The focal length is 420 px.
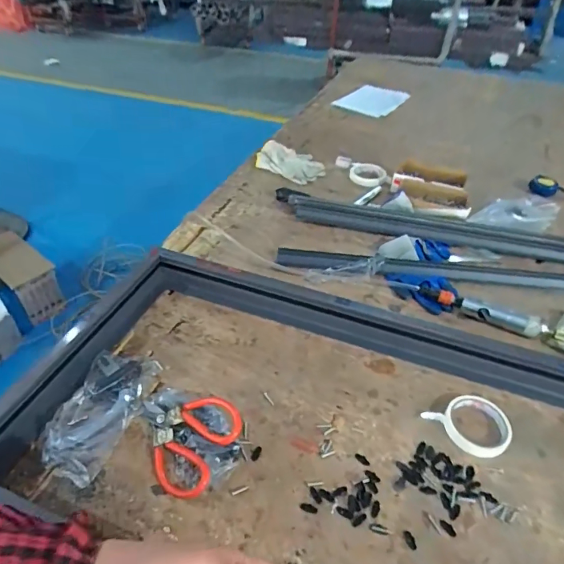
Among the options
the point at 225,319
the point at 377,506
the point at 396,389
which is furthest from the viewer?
the point at 225,319

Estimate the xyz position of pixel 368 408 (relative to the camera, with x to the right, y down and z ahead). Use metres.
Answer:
(0.135, 0.198, 0.661)

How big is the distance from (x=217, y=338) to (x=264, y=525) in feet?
1.06

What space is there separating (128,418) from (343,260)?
51.8cm

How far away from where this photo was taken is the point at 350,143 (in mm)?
1470

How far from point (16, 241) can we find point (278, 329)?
1503 mm

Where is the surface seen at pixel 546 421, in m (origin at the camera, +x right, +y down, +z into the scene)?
(0.409, 0.216, 0.655)

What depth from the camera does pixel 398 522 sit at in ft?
1.76

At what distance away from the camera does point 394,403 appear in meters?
0.67

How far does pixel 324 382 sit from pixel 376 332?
0.14 meters

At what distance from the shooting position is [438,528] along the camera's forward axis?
1.753ft

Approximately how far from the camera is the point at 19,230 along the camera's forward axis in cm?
218.1

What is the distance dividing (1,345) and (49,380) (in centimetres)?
118.4

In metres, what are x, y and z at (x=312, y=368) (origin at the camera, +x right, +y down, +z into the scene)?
(0.052, 0.147, 0.711)

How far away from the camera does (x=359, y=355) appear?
730mm

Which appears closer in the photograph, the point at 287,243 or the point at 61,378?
the point at 61,378

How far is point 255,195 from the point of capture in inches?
45.86

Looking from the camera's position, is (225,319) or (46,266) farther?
(46,266)

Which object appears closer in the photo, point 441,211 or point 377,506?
point 377,506

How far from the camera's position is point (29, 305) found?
5.296ft

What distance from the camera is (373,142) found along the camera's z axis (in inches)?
59.85

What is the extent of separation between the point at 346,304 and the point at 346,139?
882 millimetres

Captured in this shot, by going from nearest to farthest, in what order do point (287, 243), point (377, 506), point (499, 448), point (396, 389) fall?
point (377, 506) < point (499, 448) < point (396, 389) < point (287, 243)
